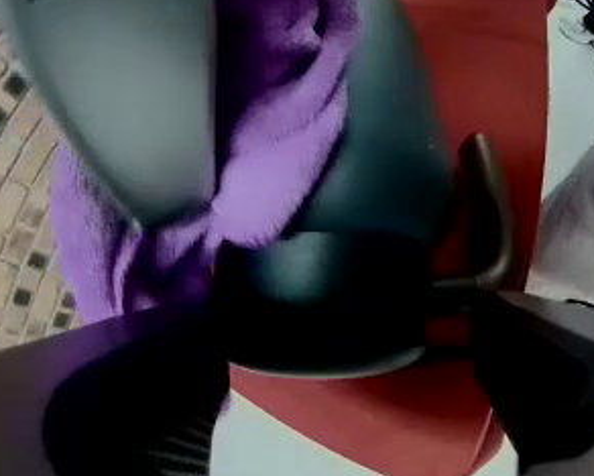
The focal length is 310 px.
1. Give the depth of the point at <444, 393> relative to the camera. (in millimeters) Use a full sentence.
The range from the camera to the point at <444, 393> is 171mm.
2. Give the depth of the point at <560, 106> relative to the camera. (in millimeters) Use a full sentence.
The range from the camera to the point at <560, 106> is 855mm.
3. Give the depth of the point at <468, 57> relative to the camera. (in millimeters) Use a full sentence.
The range from the camera to the point at <468, 57> is 206mm.
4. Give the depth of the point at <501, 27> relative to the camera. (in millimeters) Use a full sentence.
The range from the camera to the point at <501, 27> is 196mm.
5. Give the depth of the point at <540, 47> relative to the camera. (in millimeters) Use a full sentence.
The range from the camera to the point at <540, 47> is 176mm.
